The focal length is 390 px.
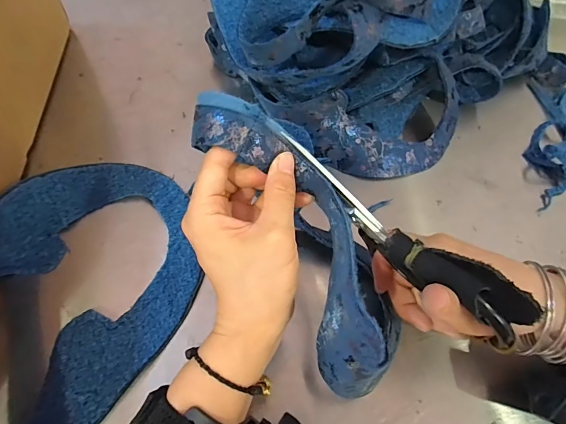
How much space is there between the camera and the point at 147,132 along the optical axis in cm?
43.2

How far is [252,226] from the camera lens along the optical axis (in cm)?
22.3

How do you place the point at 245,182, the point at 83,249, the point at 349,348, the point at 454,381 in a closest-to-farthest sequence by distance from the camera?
the point at 349,348, the point at 245,182, the point at 454,381, the point at 83,249

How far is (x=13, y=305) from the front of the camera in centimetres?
35.4

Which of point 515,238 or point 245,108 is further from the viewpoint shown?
point 515,238

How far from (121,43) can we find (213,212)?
0.387 meters

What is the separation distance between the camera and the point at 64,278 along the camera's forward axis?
1.111ft

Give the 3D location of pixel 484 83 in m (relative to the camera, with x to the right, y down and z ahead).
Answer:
(0.239, -0.153, 0.459)

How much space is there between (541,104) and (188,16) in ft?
1.571

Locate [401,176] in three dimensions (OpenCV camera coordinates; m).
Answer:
(0.124, -0.037, 0.405)

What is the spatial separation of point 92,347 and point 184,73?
331 mm

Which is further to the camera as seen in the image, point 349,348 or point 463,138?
point 463,138

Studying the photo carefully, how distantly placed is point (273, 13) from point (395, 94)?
156mm

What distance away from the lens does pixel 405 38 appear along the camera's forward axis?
1.174 ft

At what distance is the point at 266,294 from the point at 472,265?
118 millimetres

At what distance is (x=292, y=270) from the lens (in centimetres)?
21.9

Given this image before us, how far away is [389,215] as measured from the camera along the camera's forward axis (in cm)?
38.0

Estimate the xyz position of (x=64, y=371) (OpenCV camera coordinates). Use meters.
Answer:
(-0.164, 0.119, 0.290)

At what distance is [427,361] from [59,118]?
1.462ft

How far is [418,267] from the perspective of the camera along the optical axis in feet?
0.757

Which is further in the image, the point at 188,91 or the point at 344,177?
the point at 188,91

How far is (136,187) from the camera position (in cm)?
37.4

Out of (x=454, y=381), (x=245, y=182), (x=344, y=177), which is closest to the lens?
(x=245, y=182)
